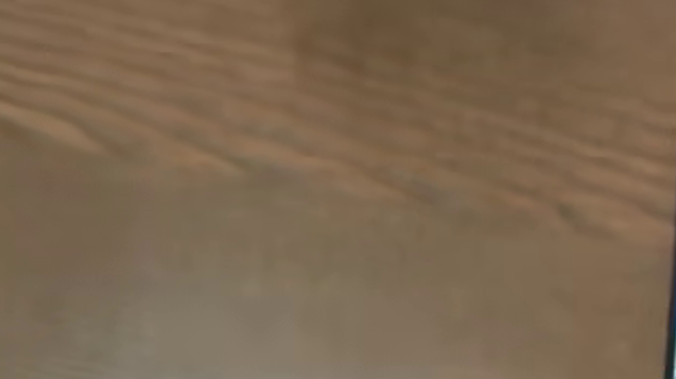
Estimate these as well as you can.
**Tell me the distance between the camera and the spot at <238, 177>. Measure in centimeters.**
approximately 37.1 cm

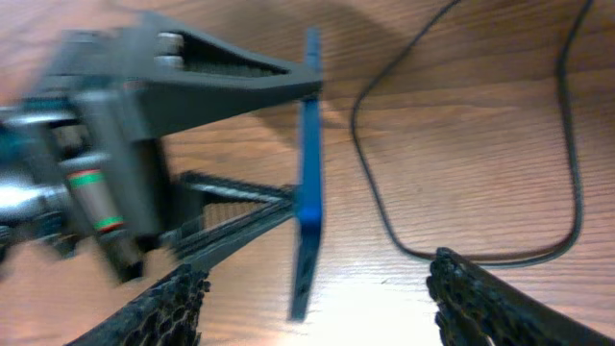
**Tell me the distance between the camera and the charger @ <355, 126>. Measure in centimeters.**
approximately 29.2 cm

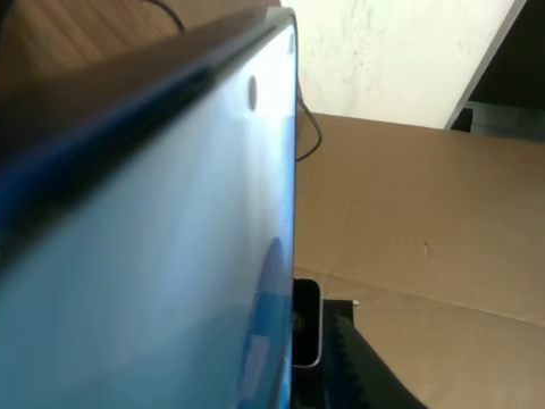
**Tell me the distance between the camera and the spot at <394, 128>. Measure in centimeters.**
approximately 92.8 cm

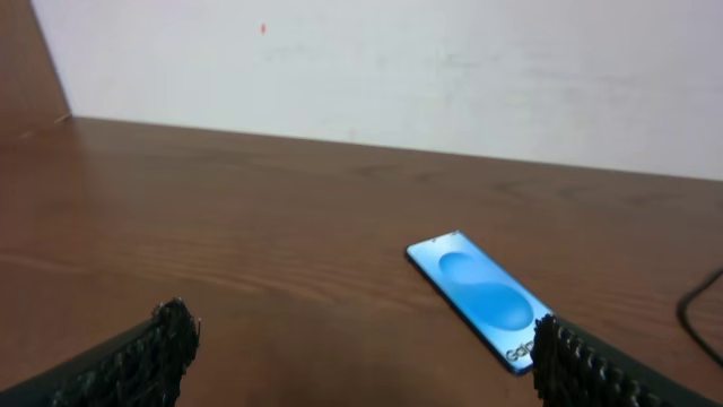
**Tell me the distance between the camera and the pale wall @ <384, 68>. Measure in centimeters.**
approximately 54.8 cm

